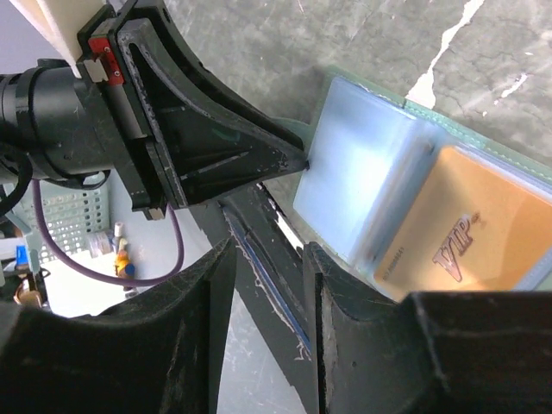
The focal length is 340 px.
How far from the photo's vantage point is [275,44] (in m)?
0.242

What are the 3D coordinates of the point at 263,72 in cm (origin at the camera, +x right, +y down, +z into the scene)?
(-1.5, -10.1, 25.8)

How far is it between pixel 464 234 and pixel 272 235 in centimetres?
16.3

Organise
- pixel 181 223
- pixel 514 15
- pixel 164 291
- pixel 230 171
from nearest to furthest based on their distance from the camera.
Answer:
pixel 164 291 → pixel 514 15 → pixel 230 171 → pixel 181 223

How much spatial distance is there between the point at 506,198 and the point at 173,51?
17.3 centimetres

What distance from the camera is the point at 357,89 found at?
0.619 ft

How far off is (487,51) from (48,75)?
0.679 feet

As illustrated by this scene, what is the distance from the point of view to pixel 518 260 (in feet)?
0.440

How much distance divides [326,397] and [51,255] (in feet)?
2.874

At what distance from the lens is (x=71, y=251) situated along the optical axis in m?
0.785

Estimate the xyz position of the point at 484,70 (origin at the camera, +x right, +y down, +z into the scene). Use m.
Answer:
(0.085, -0.057, 0.142)

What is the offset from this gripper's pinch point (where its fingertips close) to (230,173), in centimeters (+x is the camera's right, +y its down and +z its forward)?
(-2.9, -3.6, 6.1)

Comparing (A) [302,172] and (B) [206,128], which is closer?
(B) [206,128]

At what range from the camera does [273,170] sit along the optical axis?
0.215 meters

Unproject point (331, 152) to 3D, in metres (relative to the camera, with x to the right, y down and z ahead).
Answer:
(0.030, -0.032, 0.206)

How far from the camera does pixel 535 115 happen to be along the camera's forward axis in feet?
0.429

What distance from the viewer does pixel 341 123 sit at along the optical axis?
0.654 feet

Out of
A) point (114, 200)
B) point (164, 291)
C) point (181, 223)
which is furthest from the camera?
point (114, 200)

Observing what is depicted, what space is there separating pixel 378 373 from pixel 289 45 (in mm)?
226

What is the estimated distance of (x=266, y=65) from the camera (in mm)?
255

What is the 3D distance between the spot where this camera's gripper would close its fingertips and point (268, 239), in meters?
0.141

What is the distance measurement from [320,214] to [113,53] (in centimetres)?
14.4

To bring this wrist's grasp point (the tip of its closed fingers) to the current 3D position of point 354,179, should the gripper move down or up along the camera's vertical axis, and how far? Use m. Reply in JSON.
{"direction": "up", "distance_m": 0.031}

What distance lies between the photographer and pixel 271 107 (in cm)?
25.9

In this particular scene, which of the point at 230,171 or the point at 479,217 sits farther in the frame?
the point at 230,171

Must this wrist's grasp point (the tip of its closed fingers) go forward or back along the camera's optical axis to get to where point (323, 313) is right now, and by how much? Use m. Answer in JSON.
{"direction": "back", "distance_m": 0.064}

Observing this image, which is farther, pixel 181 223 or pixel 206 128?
pixel 181 223
